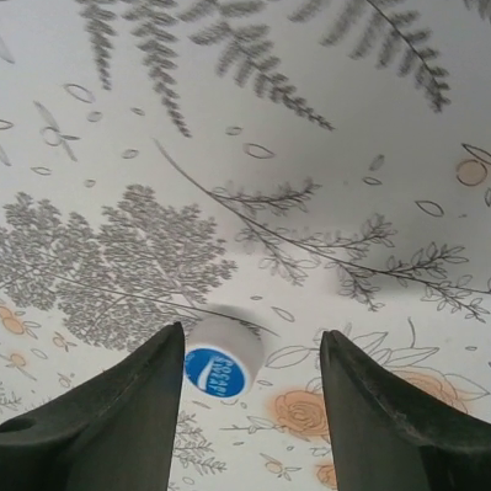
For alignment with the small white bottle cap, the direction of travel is left.
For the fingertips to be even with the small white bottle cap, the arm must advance 0.3 in.
